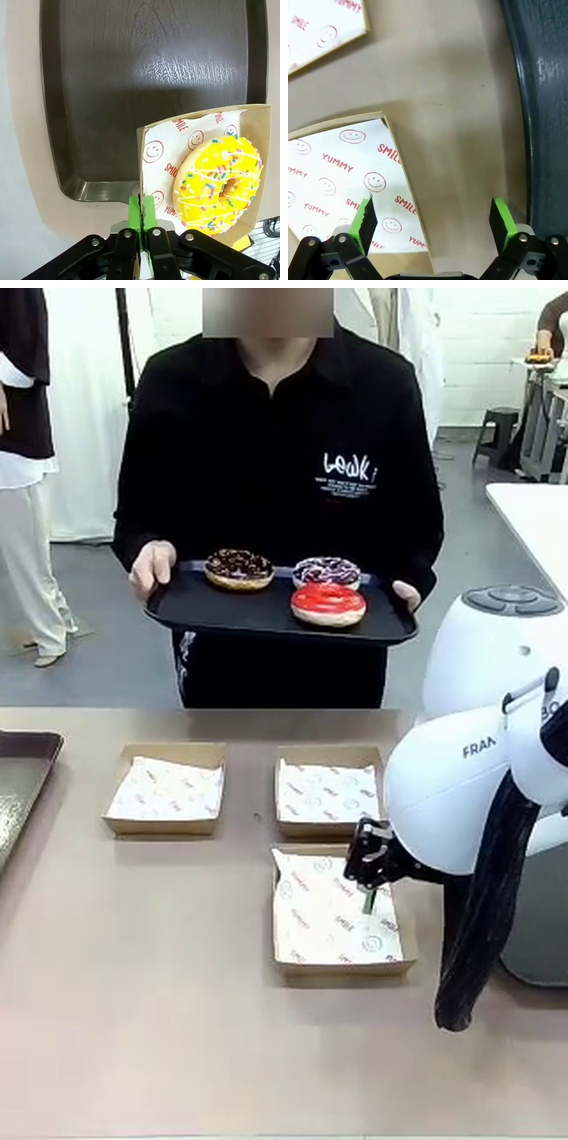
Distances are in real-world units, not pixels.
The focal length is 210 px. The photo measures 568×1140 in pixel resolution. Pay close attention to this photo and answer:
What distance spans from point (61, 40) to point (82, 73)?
0.05 m

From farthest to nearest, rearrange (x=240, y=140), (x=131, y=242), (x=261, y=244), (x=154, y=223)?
(x=261, y=244) > (x=240, y=140) > (x=154, y=223) > (x=131, y=242)

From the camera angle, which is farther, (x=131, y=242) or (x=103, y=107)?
(x=103, y=107)

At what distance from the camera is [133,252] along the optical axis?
0.09 m

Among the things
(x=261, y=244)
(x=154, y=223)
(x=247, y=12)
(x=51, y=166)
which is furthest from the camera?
(x=261, y=244)

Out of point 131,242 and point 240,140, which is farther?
point 240,140

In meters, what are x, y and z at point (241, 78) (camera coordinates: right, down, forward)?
(0.138, -0.085, 0.258)

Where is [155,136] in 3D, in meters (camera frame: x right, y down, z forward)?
(0.010, -0.003, 0.140)

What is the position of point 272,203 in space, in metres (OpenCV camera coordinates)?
(0.257, 0.124, 0.341)

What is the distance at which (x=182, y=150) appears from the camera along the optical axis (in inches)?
6.06

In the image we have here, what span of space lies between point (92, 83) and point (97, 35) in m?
0.06

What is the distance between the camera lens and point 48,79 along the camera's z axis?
0.771 ft

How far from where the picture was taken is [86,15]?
227 millimetres

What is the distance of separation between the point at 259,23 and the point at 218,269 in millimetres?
283

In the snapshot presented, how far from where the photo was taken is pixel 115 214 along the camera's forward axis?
0.33 m

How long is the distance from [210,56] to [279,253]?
0.82 m

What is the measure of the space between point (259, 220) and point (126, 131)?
1.040 feet

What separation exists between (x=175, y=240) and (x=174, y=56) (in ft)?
0.71

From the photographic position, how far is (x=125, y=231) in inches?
4.11

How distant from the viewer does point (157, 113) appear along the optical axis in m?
0.27

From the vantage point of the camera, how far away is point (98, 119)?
0.27 m

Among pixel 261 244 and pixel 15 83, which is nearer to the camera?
pixel 15 83

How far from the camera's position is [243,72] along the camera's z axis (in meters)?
0.26
